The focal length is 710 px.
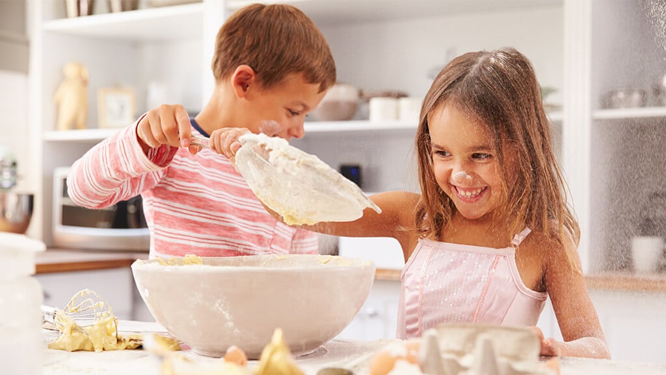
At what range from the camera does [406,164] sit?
3.08 feet

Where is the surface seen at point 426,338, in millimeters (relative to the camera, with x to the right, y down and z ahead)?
(58, 94, 437)

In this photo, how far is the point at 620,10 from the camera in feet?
3.00

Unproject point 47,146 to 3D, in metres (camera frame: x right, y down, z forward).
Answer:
(-0.86, -0.12, 2.12)

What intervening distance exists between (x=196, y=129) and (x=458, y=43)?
1.29ft

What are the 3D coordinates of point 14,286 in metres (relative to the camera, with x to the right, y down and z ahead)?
(-0.21, 0.06, 0.46)

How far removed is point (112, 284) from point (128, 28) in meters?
0.76

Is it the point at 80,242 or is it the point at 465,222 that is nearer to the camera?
the point at 465,222

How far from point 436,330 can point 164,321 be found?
23 cm

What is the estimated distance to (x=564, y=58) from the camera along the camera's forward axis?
969mm

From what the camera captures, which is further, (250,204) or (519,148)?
(250,204)

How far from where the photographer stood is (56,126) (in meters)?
2.12

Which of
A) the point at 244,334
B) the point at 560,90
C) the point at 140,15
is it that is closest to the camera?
the point at 244,334

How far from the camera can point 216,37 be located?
1.12 metres

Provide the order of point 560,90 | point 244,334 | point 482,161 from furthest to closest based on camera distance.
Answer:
point 560,90 → point 482,161 → point 244,334

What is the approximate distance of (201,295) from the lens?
0.53 m

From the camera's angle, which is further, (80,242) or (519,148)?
(80,242)

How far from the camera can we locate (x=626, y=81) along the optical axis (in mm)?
936

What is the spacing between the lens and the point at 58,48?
83.5 inches

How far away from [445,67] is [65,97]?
1.52m

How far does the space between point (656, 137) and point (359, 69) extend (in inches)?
17.3

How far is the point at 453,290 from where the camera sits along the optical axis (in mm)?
809

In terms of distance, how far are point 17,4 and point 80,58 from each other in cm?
24
